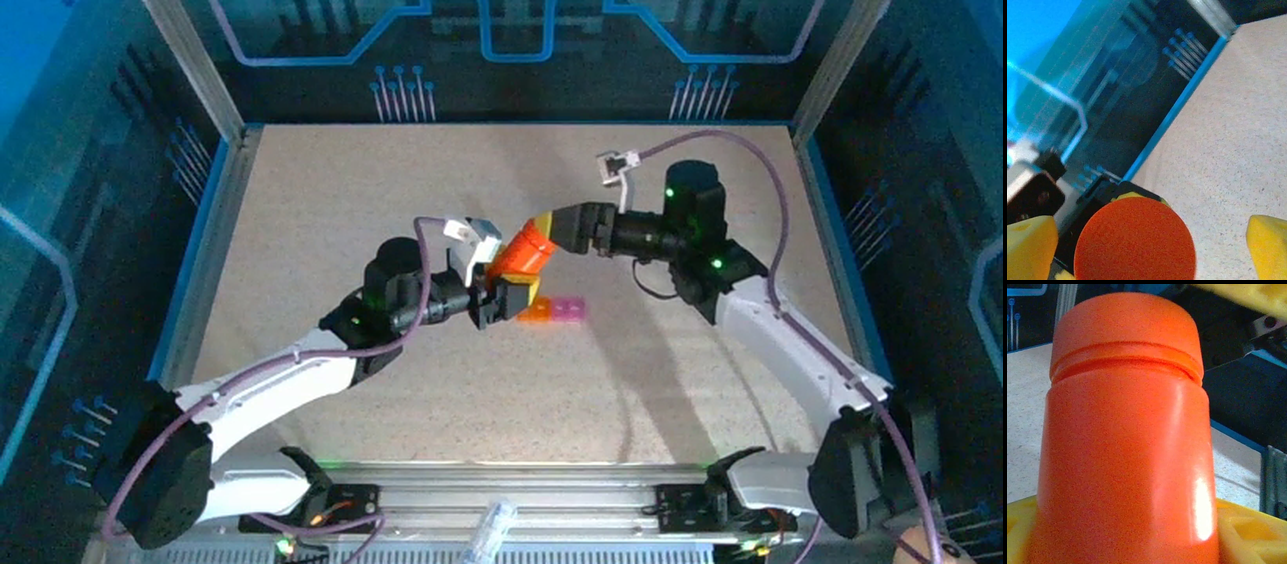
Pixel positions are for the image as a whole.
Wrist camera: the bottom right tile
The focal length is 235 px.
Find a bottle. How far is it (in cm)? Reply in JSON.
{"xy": [1126, 444], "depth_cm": 5.9}
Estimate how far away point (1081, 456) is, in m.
0.06
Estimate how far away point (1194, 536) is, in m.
0.06
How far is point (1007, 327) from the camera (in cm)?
62.6
